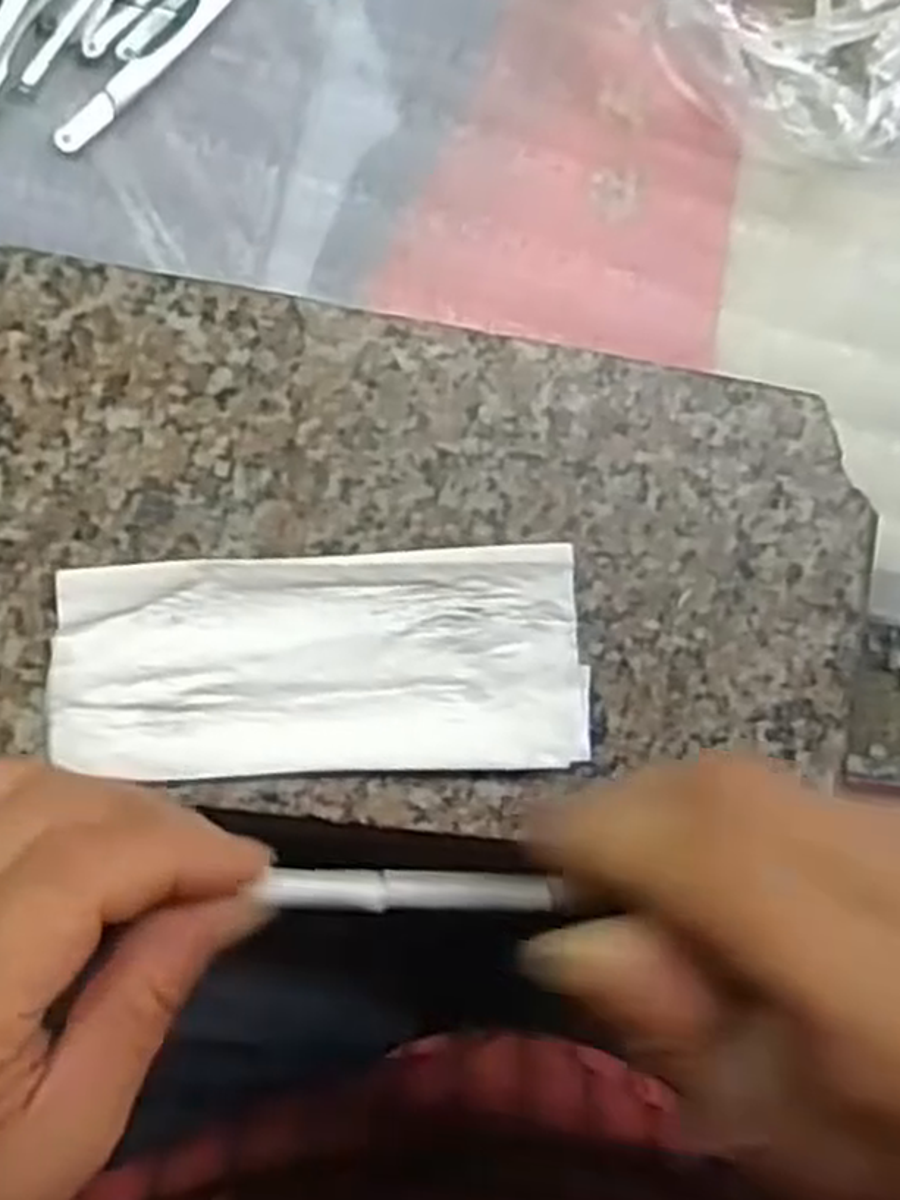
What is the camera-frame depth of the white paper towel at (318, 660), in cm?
29.2
